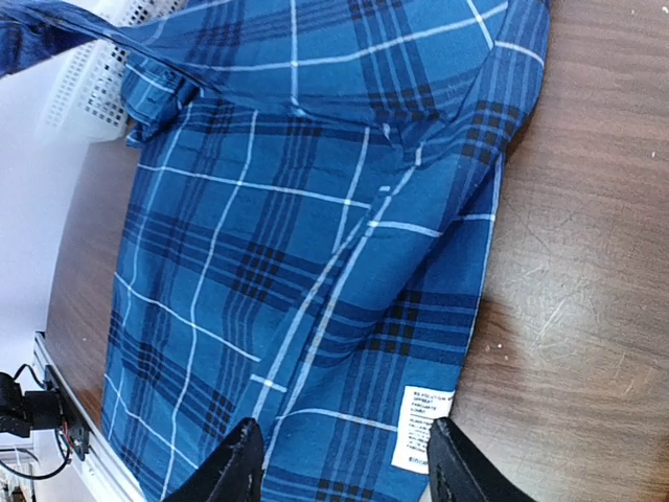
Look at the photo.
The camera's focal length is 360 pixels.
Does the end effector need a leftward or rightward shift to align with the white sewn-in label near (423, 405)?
Pretty sure it's right.
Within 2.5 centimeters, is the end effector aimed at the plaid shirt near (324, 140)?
No
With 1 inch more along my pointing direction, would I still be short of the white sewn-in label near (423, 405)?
Yes
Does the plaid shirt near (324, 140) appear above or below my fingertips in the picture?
The plaid shirt near (324, 140) appears above the fingertips in the picture.
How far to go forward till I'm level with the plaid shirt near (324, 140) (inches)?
7.8 inches in the pointing direction.
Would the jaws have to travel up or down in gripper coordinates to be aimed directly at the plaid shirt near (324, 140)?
It's up in the gripper's frame.
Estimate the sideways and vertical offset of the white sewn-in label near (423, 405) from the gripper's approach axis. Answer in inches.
Go 1.7 inches right and 2.4 inches down.
